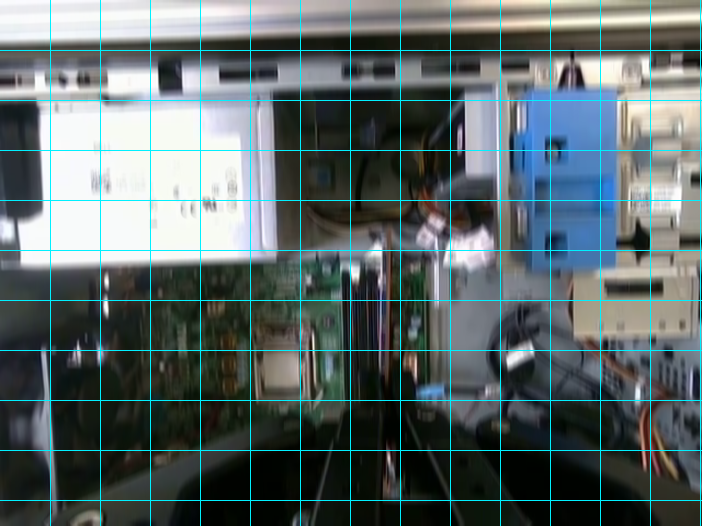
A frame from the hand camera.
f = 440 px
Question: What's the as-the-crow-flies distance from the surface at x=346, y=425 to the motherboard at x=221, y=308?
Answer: 26.8 cm

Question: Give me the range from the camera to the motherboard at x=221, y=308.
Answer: 35.8 cm

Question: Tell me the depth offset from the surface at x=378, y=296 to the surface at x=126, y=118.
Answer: -14.0 cm

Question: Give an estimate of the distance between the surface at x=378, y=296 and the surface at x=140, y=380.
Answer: 18.9 cm

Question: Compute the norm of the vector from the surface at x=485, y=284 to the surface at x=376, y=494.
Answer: 31.3 cm

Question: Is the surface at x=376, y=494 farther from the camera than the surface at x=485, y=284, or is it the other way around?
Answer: the surface at x=485, y=284

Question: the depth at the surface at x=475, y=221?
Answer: 33.3 cm

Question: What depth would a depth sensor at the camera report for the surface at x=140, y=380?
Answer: 31.4 cm

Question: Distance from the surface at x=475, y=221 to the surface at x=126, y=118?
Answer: 24.2 cm

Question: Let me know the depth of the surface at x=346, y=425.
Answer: 11.2 cm

